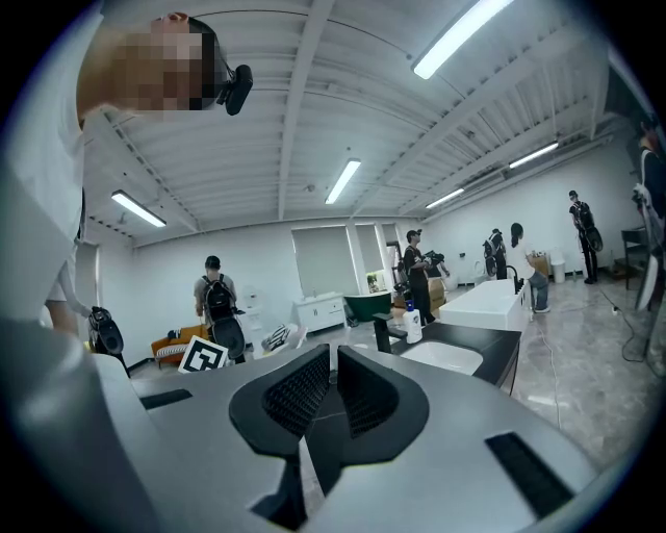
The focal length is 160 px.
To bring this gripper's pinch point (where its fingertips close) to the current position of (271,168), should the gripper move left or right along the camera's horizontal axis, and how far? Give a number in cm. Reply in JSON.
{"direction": "left", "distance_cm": 93.2}

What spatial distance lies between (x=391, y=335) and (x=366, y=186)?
327.1cm

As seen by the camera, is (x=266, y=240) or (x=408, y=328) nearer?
(x=408, y=328)

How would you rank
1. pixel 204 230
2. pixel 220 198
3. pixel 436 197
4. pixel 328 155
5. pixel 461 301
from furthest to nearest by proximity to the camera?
pixel 436 197 → pixel 204 230 → pixel 220 198 → pixel 328 155 → pixel 461 301

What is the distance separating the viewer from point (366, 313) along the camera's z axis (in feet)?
10.999

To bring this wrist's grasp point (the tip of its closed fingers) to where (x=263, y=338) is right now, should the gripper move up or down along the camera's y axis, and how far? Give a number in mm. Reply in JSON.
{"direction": "down", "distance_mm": 1220}

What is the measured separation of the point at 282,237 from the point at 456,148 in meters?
3.971

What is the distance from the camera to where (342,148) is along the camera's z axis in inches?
75.73

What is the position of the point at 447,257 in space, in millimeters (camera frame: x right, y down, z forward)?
(3722, -313, 4473)

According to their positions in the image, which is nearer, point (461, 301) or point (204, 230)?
point (461, 301)

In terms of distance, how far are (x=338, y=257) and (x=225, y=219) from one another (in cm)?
285.8

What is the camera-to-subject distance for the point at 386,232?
4.781m

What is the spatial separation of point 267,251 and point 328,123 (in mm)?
2725

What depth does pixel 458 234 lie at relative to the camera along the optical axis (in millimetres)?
4013

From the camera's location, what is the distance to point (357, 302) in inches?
132.39

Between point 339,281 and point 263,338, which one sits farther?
point 339,281

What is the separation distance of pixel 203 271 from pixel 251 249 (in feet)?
3.843

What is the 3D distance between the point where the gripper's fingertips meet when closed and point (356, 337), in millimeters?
2866

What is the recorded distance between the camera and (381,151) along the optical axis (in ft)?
6.803

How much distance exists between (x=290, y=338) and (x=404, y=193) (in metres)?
4.122

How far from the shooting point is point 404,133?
67.42 inches

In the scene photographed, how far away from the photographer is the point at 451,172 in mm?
2709

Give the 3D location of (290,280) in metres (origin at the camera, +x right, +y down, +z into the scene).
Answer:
(-0.983, 0.303, 3.458)

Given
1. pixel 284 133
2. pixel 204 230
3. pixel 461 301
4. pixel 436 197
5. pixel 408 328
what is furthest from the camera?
pixel 436 197

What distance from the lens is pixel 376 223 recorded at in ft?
15.117

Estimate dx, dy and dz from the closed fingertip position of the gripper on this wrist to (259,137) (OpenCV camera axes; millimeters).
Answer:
(-878, -1586, 1332)

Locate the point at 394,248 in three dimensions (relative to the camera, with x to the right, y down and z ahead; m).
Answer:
(1.966, -0.614, 4.872)
